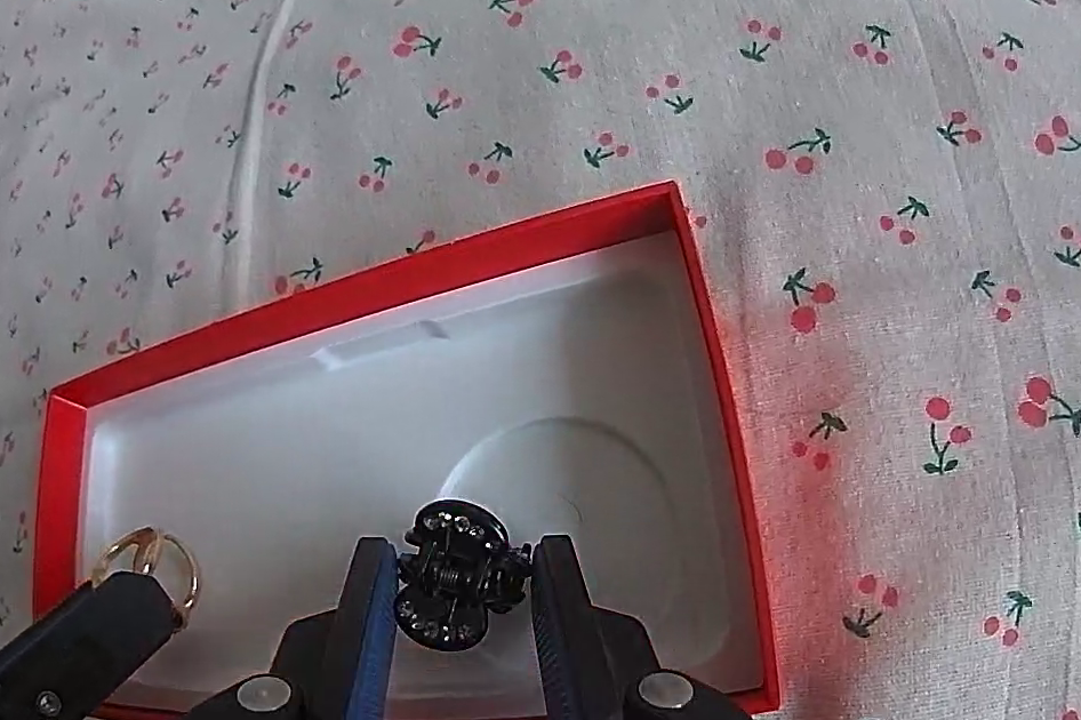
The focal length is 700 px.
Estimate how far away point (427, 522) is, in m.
0.126
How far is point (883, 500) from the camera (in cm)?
13.2
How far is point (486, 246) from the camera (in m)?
0.137
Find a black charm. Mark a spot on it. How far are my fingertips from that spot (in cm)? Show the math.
Where the fingertips would meet: at (475, 573), depth: about 12.9 cm
Black charm: at (461, 575), depth: about 12.2 cm
Ahead = object depth - fingertip depth = 12.2 - 12.9 = -0.7 cm
Right of the fingertips: about -0.3 cm
Down from the fingertips: about -0.2 cm
Total distance = sqrt(ahead^2 + right^2 + down^2) = sqrt((-0.7)^2 + (-0.3)^2 + (-0.2)^2) = 0.8 cm
